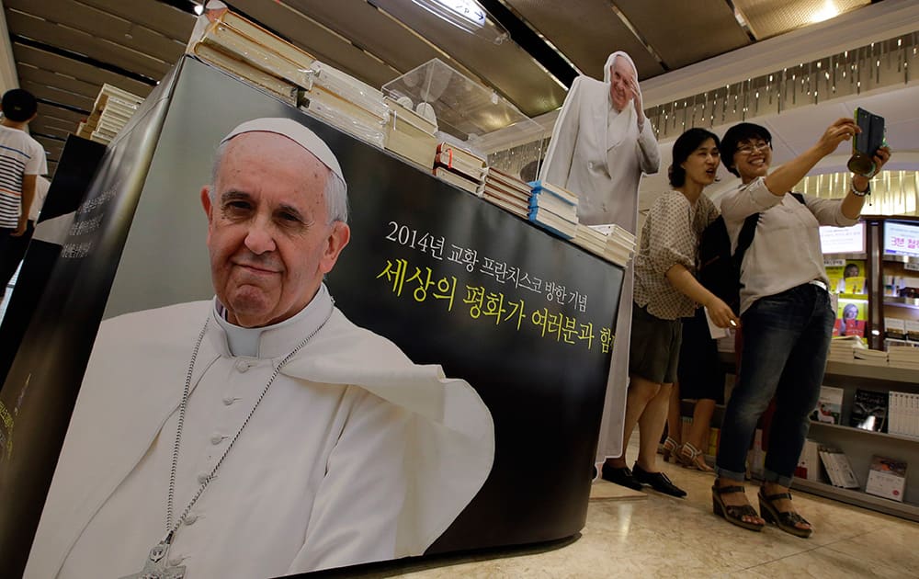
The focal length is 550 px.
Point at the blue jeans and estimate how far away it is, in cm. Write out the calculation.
Location: (777, 375)
Endpoints: (743, 480), (807, 283)
Apparent size = sqrt((807 - 743)^2 + (480 - 283)^2) = 207 px
Actual size: about 75.0 cm
Depth = focal length * actual size / apparent size = 550 * 75.0 / 207 = 199.3 cm
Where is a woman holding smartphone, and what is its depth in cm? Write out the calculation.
Location: (777, 313)
Endpoints: (759, 527), (829, 126)
Apparent size = sqrt((829 - 759)^2 + (527 - 126)^2) = 407 px
Actual size: about 148.4 cm
Depth = focal length * actual size / apparent size = 550 * 148.4 / 407 = 200.5 cm
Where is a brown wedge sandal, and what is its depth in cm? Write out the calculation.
Location: (782, 516)
Endpoints: (758, 494), (809, 536)
Apparent size = sqrt((809 - 758)^2 + (536 - 494)^2) = 66 px
Actual size: about 23.4 cm
Depth = focal length * actual size / apparent size = 550 * 23.4 / 66 = 195.0 cm
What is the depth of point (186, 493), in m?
0.997
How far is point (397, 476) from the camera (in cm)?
116.9
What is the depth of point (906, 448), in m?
2.873
